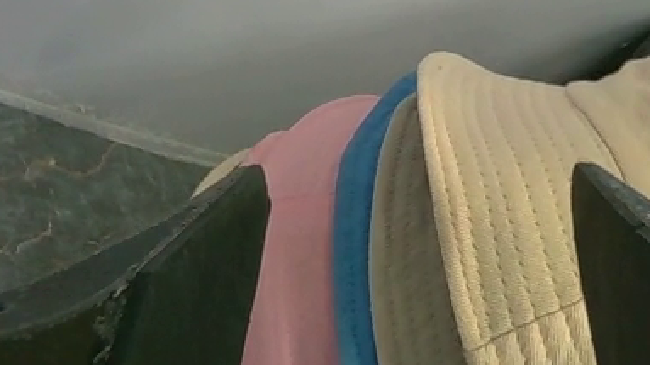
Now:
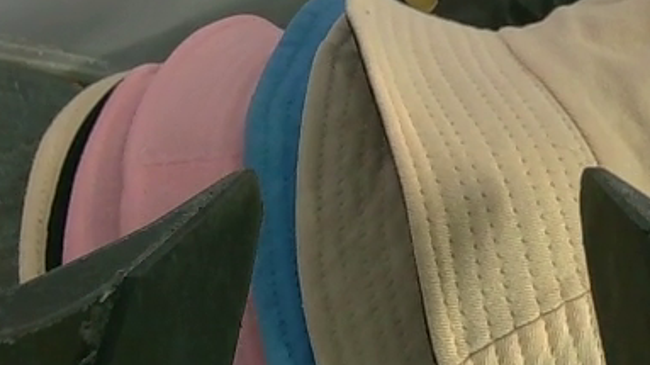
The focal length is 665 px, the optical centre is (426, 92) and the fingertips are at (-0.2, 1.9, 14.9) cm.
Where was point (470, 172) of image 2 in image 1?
[497, 188]
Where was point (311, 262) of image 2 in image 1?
[379, 273]
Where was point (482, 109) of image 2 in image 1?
[519, 133]
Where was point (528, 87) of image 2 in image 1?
[569, 117]
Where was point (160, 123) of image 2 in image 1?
[279, 170]
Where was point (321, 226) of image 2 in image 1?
[389, 243]
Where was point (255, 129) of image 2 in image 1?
[347, 168]
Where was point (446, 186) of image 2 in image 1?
[473, 199]
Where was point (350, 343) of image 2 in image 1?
[408, 344]
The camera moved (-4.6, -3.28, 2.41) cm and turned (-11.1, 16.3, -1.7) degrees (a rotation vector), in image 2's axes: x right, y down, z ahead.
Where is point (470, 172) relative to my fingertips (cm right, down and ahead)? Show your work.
Match in image 1: (497, 188)
Lens distortion: small
With the camera's turn undone = (497, 188) rotated by (11.1, -16.3, 1.7) degrees = (305, 57)
Shift in x = 305 − 470 = -165 px
Pixels from centre = 305 − 426 = -121 px
Depth = (focal length × move right − pixels from centre × move ahead) ÷ shift = (665 × (-4.6) − (-121) × 2.41) ÷ (-165) = (-3059 − (-291.61)) ÷ (-165) = -2767.39 ÷ (-165) = 16.8 cm
Right of the camera = (x − centre x) × depth ÷ focal length = (470 − 426) × 16.8 ÷ 665 = 1.1 cm
Down from the camera = (y − centre y) × depth ÷ focal length = (172 − 92) × 16.8 ÷ 665 = 2.0 cm
From the fingertips = (right, down, depth) − fingertips = (1.1, 2.0, 16.8) − (-0.2, 1.9, 14.9) = (1.3, 0.1, 1.9) cm
Between the fingers? maybe
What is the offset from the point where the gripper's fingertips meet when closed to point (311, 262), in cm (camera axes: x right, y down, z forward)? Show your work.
Match in image 1: (379, 273)
Lens distortion: small
With the camera's turn undone = (379, 273) rotated by (11.1, -16.3, 1.7) degrees = (180, 142)
Shift in x = 180 − 311 = -131 px
Pixels from centre = 180 − 426 = -246 px
Depth = (focal length × move right − pixels from centre × move ahead) ÷ shift = (665 × (-4.6) − (-246) × 2.41) ÷ (-131) = (-3059 − (-592.86)) ÷ (-131) = -2466.14 ÷ (-131) = 18.8 cm
Right of the camera = (x − centre x) × depth ÷ focal length = (311 − 426) × 18.8 ÷ 665 = -3.3 cm
Down from the camera = (y − centre y) × depth ÷ focal length = (262 − 92) × 18.8 ÷ 665 = 4.8 cm
From the fingertips = (right, down, depth) − fingertips = (-3.3, 4.8, 18.8) − (-0.2, 1.9, 14.9) = (-3.1, 2.9, 3.9) cm
Between the fingers? no
